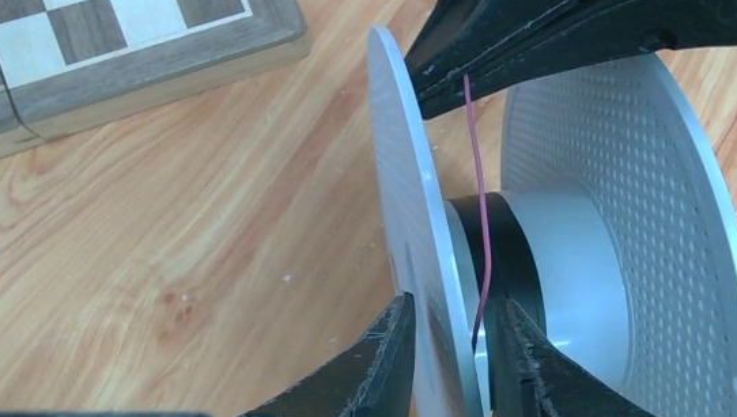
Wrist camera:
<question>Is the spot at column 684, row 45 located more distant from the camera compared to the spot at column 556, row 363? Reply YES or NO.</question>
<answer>YES</answer>
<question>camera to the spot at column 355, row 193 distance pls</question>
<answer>The spot at column 355, row 193 sits about 32.5 centimetres away.</answer>
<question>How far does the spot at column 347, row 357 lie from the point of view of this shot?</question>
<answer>Its depth is about 10.2 centimetres.</answer>
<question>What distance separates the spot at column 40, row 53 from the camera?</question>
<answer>The camera is 31.6 centimetres from the spot at column 40, row 53.</answer>
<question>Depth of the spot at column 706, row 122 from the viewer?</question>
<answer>Estimated at 33.2 centimetres.</answer>
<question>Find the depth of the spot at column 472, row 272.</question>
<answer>17.3 centimetres or so.</answer>
